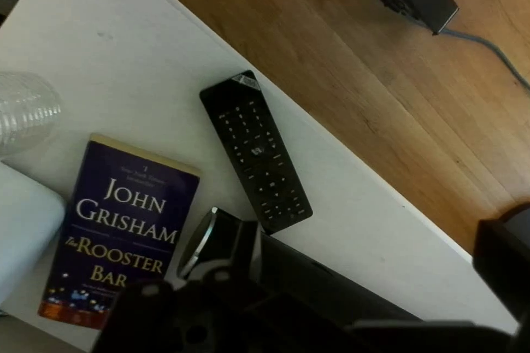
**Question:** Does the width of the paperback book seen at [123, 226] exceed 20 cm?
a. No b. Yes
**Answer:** a

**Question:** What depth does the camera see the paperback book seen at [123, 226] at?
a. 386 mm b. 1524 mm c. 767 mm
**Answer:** a

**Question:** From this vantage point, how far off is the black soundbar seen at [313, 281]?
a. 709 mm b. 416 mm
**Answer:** b

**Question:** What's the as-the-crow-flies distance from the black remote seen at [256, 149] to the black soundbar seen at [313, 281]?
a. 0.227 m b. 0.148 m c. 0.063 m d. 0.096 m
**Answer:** b

